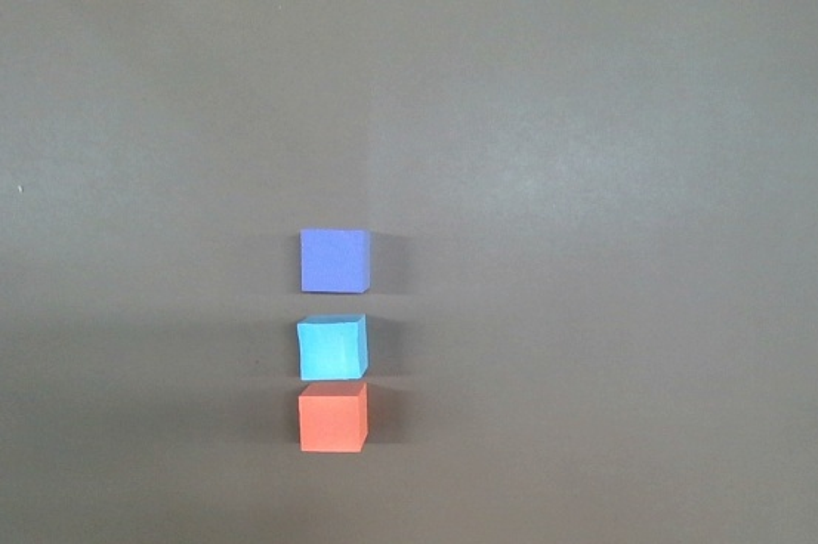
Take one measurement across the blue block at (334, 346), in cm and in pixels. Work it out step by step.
Real size: about 6.6 cm
Opposite edges: (301, 348), (366, 346)
Apparent size = sqrt((366 - 301)^2 + (348 - 346)^2) = 65 px
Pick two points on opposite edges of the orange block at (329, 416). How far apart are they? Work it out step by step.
Real size: about 6.9 cm
Opposite edges: (299, 416), (366, 416)
Apparent size = 366 - 299 = 67 px
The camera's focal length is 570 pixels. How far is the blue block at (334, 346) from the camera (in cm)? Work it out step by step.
Depth = focal length * real size / apparent size = 570 * 6.6 / 65 = 57.9 cm
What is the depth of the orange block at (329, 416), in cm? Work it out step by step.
Depth = focal length * real size / apparent size = 570 * 6.9 / 67 = 58.7 cm
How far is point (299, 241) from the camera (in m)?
0.62
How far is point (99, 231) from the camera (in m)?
0.62
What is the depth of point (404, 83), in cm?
58.1
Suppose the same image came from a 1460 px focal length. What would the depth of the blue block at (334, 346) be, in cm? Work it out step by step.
Depth = focal length * real size / apparent size = 1460 * 6.6 / 65 = 148.2 cm
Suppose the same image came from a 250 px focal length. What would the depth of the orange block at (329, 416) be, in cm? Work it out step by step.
Depth = focal length * real size / apparent size = 250 * 6.9 / 67 = 25.7 cm
